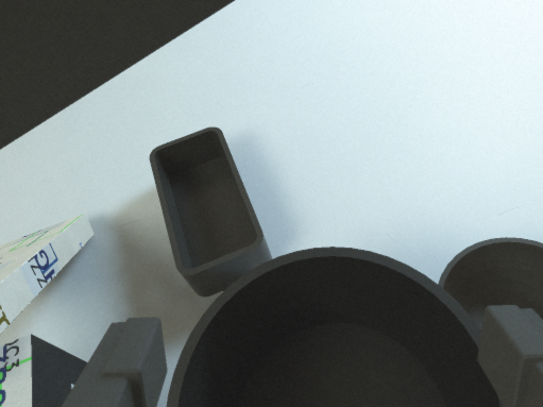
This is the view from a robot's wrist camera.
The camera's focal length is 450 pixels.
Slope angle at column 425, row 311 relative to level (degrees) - 89 degrees
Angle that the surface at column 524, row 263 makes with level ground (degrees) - 62 degrees
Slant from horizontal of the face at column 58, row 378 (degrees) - 90 degrees
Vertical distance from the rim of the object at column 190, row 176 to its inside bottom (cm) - 3 cm
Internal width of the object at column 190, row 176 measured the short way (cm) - 5 cm
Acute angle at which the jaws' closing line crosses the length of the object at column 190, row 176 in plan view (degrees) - 71 degrees
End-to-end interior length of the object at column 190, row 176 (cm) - 11 cm
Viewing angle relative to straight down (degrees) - 33 degrees
